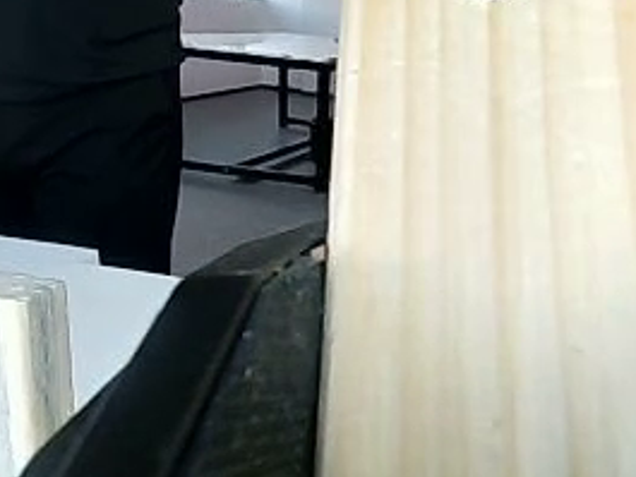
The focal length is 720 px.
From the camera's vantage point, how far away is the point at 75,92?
1094 mm

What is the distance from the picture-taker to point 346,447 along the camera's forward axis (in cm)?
8.0

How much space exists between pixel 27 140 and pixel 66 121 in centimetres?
5.6

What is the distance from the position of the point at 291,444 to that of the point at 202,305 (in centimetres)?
1.7

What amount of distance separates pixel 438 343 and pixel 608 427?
0.066 ft

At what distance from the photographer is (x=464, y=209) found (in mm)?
82

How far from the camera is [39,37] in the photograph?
1.066 meters

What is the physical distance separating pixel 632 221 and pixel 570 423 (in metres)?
0.023

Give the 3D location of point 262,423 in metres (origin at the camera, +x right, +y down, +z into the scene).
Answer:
(-0.005, 0.017, 0.072)

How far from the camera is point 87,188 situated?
1146 millimetres

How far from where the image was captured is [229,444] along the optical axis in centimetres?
6.5

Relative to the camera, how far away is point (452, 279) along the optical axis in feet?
0.265

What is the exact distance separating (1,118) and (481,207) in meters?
1.122

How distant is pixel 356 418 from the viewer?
0.081m

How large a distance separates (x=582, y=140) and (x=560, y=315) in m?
0.021

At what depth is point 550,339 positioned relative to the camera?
3.00 inches

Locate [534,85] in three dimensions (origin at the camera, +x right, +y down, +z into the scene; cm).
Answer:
(2.5, -1.8, 8.2)

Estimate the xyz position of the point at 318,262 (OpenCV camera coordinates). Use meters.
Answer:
(0.000, 0.003, 0.086)
